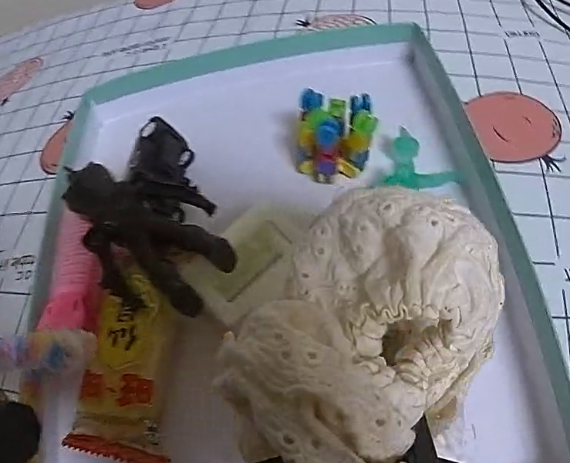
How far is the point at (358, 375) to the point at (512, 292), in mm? 129 mm
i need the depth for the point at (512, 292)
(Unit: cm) 19.2 cm
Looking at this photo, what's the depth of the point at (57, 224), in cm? 24.1 cm
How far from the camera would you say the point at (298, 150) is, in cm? 27.0 cm
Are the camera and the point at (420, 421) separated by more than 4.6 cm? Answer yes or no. yes
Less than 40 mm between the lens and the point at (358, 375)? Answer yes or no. no
